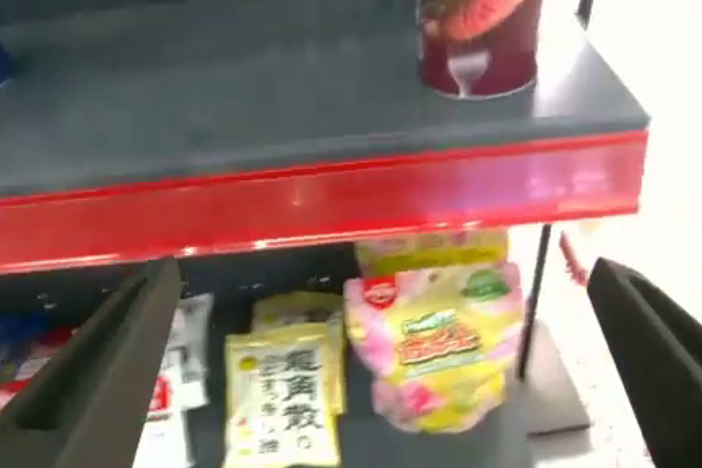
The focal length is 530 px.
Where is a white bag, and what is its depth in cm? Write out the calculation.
Position in the image: (286, 398)
Edges: (228, 403), (330, 401)
Span in the image = √((330 − 228)² + (403 − 401)²) = 102 px
Actual span ≈ 12.3 cm
Distance = focal length × actual span ÷ span in the image = 530 × 12.3 ÷ 102 = 63.9 cm
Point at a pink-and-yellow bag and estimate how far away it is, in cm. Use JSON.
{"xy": [441, 342], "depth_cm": 53.5}
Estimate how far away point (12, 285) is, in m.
0.76
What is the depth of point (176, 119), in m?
0.31
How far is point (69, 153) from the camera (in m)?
0.30
